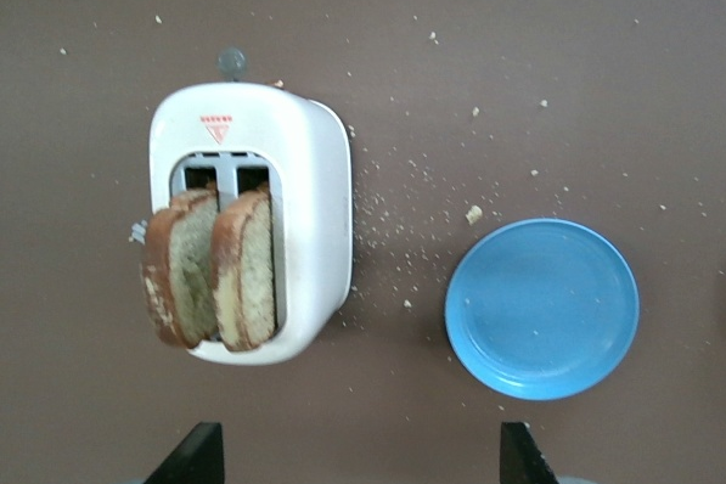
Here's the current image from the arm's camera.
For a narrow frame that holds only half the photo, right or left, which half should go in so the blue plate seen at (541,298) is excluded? left
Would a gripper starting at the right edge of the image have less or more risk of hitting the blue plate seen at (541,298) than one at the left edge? more
